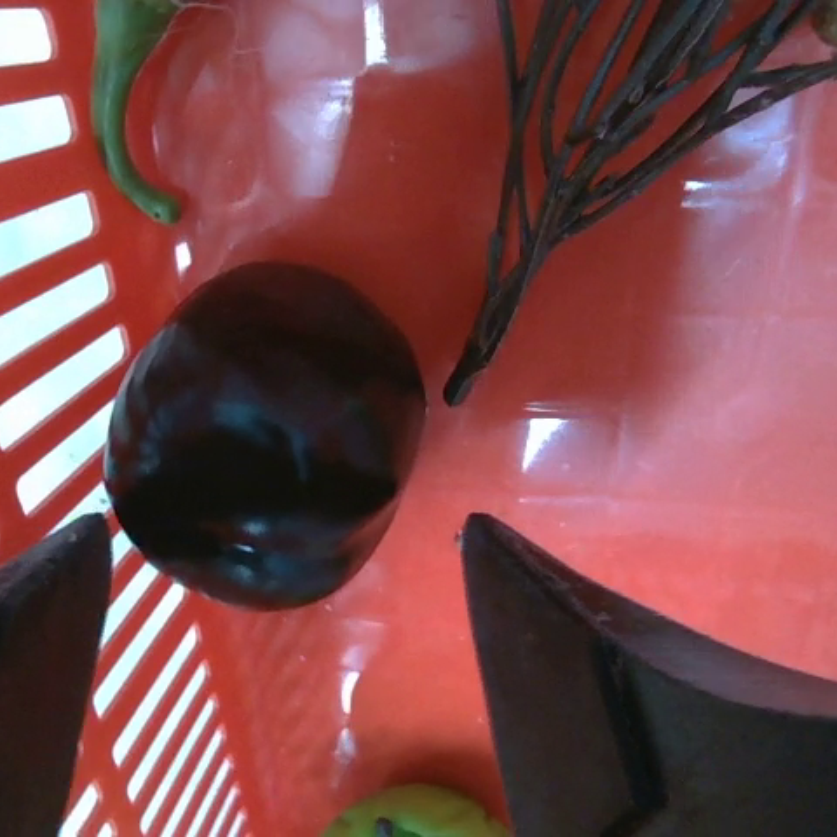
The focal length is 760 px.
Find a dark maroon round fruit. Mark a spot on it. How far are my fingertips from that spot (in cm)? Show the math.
Where the fingertips would meet: pixel (287, 528), depth ≈ 14.9 cm
Dark maroon round fruit: pixel (267, 417), depth ≈ 12.9 cm
Forward = object depth - fingertip depth = 12.9 - 14.9 = -2.0 cm
Right of the fingertips ≈ -0.3 cm
Down from the fingertips ≈ -2.1 cm
Total distance = √(forward² + right² + down²) = √((-2.0)² + (-0.3)² + (-2.1)²) = 2.9 cm
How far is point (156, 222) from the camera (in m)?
0.163
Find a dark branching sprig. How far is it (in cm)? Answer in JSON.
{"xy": [679, 51], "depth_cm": 10.6}
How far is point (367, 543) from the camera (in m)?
0.145
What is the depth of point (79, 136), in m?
0.144
